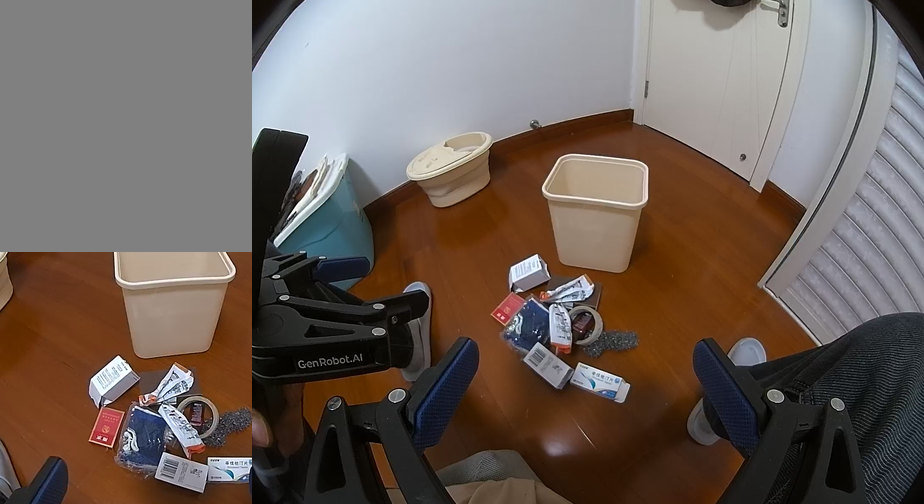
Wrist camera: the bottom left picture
**Question:** How far does the open beige bin @ (174, 292) lie from the point of view of this shot?
**Answer:** 21.1 in

**Question:** Is the white box @ (114, 381)'s width bigger than 1.4 in?
**Answer:** Yep

**Question:** the depth at the dark blue bag @ (143, 444)?
**Answer:** 25.2 in

